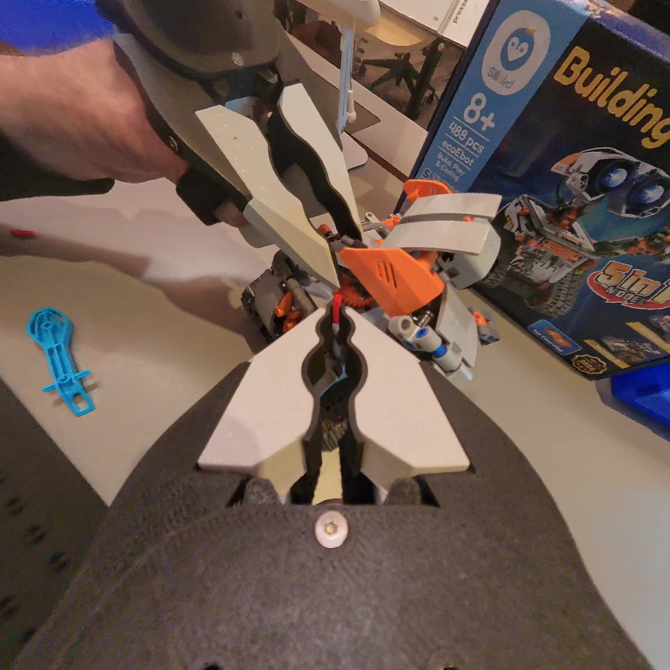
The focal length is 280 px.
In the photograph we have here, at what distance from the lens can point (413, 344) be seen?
126mm

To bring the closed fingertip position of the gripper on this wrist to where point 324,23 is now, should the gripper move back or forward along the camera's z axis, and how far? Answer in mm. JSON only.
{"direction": "forward", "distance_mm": 1786}

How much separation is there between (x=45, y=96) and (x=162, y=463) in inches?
7.98

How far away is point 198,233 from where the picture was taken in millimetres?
310

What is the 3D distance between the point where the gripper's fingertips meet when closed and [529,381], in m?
0.284

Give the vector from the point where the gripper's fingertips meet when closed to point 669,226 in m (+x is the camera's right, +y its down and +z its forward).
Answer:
(0.255, -0.068, 0.063)

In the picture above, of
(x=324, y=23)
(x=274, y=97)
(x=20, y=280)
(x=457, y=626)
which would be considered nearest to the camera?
(x=457, y=626)

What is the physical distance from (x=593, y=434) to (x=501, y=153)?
0.306m

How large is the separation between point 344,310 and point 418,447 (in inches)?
2.77

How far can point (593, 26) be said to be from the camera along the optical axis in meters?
0.183

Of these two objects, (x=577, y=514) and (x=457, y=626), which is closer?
(x=457, y=626)

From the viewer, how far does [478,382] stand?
304 millimetres

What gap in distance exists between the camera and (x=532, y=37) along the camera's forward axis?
0.202 metres

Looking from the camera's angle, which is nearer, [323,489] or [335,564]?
[335,564]

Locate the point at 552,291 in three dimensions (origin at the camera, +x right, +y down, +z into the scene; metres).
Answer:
(0.233, -0.047, 0.301)

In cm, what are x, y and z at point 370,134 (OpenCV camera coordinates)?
(6.2, -34.6, 48.4)

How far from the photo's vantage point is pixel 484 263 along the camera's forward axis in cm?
13.4

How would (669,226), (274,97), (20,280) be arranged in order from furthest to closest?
(20,280) → (669,226) → (274,97)

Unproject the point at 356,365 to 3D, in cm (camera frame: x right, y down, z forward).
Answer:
(0.8, 1.1, 10.1)

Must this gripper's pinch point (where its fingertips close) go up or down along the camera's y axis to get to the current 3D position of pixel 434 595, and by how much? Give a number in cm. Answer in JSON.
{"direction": "down", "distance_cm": 5.4}

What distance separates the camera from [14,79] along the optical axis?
0.144 metres

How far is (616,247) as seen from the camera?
0.243 meters

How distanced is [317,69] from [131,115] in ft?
1.925

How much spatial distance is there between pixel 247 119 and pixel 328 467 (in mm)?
236

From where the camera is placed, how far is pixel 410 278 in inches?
5.03

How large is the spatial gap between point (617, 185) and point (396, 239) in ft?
0.711

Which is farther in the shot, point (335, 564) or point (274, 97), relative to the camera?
point (274, 97)
